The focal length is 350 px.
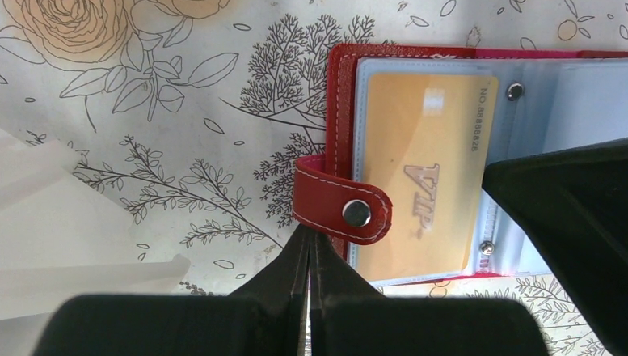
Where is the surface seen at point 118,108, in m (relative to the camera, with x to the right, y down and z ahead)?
(-0.071, -0.025, 0.126)

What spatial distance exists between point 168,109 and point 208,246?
5.8cm

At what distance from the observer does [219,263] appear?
0.149 metres

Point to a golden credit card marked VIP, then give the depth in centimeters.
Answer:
[424, 151], 13.5 centimeters

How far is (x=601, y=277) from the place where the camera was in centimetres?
10.7

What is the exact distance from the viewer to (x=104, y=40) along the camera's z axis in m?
0.120

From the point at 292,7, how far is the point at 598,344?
0.807 ft

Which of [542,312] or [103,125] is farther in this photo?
[542,312]

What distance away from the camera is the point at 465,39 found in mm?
137

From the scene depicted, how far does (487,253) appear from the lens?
0.159 metres

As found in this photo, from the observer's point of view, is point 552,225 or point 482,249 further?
point 482,249

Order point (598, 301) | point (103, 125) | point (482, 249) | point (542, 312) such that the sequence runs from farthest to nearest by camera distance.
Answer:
point (542, 312) → point (482, 249) → point (103, 125) → point (598, 301)

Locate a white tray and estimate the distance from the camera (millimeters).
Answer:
(45, 233), 131 millimeters

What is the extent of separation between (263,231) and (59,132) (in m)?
0.084

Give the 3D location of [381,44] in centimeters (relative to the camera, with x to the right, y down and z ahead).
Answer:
(2.6, -5.0, 13.3)

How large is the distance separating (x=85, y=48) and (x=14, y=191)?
0.058 meters

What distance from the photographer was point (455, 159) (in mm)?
138

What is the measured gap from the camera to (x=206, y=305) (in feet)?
0.107

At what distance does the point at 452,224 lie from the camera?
14.6cm
